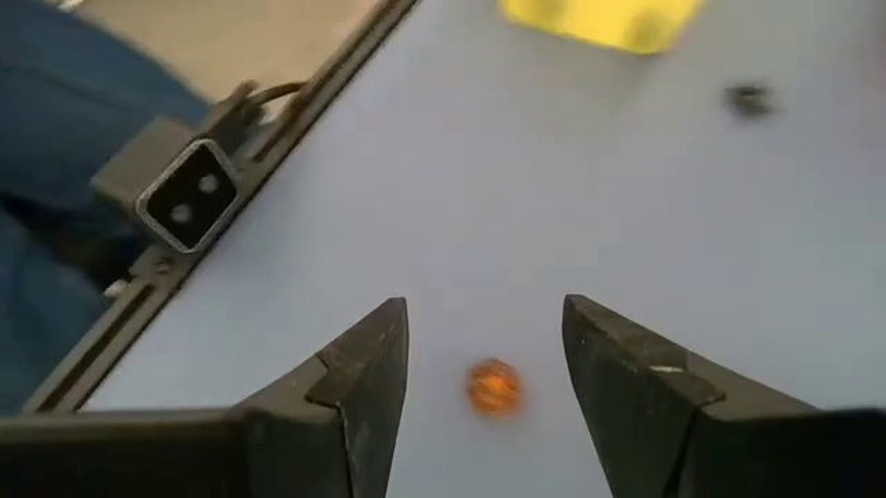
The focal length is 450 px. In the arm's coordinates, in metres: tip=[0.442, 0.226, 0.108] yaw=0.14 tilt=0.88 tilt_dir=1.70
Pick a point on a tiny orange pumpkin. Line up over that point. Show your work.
Tiny orange pumpkin: pixel (493, 385)
Where the gripper would land: (461, 407)
Offset right in the picture ≈ 0.014 m
Offset up in the picture ≈ 0.008 m
Picture right, in the arm's axes = (cos(yaw), sin(yaw)) = (cos(0.14), sin(0.14)) = (0.990, 0.140)
Picture up, in the arm's axes = (-sin(yaw), cos(yaw)) = (-0.140, 0.990)
Move = offset right × picture right + offset up × picture up = 0.014 × (0.990, 0.140) + 0.008 × (-0.140, 0.990) = (0.013, 0.010) m
Target = tip + move = (0.442, 0.226) + (0.013, 0.010) = (0.455, 0.236) m
Distance to move = √(0.013² + 0.010²) = 0.016 m
Lined up before the move (within 0.02 m)? 0.016 < 0.02, so yes
